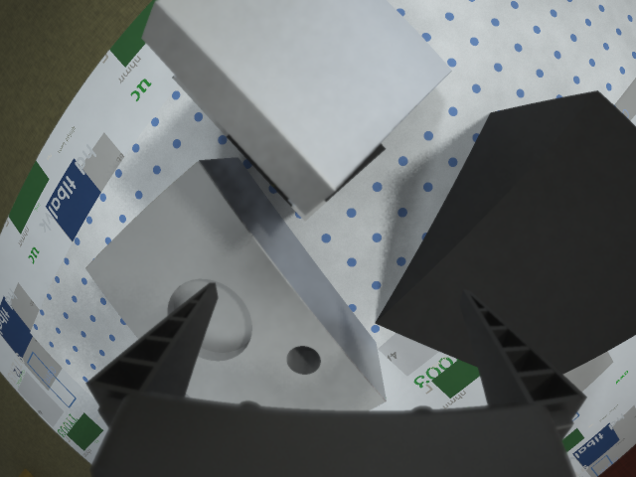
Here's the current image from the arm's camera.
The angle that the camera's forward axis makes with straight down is 14°.
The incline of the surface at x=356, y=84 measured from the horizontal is 53°.
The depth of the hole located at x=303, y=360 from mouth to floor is 0.9 inches.
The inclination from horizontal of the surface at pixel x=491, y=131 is 90°.
